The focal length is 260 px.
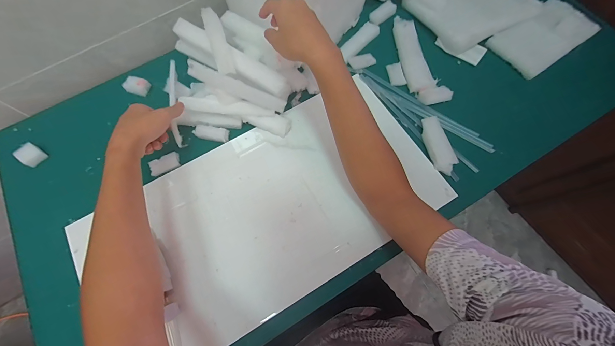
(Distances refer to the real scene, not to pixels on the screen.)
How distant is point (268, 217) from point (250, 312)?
0.14m

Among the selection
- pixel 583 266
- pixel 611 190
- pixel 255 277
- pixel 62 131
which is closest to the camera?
pixel 255 277

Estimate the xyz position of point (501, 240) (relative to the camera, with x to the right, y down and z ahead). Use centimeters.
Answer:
(84.6, 29.3, 114.2)

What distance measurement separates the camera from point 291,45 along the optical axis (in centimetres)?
34.4

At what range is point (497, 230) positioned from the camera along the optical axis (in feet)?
3.76

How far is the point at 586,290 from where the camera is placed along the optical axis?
1.05 meters

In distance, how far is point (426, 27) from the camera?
565mm

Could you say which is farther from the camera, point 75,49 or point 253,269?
point 75,49

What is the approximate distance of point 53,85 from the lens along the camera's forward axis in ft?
1.83

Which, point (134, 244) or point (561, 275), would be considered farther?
point (561, 275)

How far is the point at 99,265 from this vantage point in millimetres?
271

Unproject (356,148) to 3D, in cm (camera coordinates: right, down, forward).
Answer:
(6.9, -3.3, 36.5)

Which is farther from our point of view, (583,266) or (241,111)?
(583,266)

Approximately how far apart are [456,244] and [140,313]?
342 millimetres

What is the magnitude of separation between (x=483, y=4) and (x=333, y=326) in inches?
28.03

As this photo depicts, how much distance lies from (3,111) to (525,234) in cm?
171.1

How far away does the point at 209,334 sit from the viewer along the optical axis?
384 mm

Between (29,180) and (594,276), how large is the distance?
5.620 feet

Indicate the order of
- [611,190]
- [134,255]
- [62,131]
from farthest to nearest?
[611,190]
[62,131]
[134,255]

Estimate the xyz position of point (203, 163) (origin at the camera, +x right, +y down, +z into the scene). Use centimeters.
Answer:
(-19.1, -1.7, 48.3)

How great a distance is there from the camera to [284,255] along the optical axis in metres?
0.42

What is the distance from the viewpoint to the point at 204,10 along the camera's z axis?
0.49 m

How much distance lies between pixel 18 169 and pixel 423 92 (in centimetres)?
77.6
